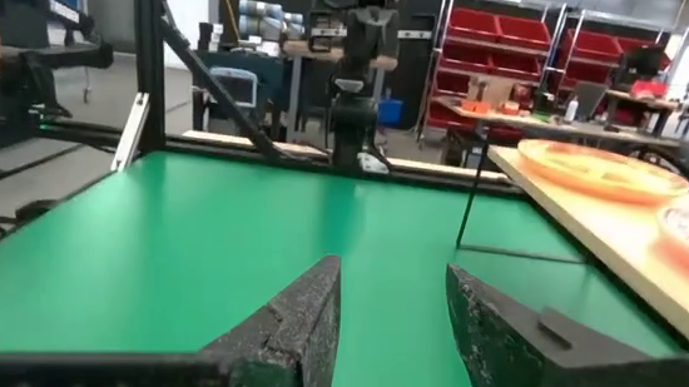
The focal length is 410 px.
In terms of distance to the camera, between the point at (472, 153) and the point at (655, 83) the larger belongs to the point at (655, 83).
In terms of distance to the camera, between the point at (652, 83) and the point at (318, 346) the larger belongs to the point at (652, 83).
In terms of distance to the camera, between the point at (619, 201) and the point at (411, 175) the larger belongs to the point at (411, 175).
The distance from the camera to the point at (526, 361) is 63 millimetres.
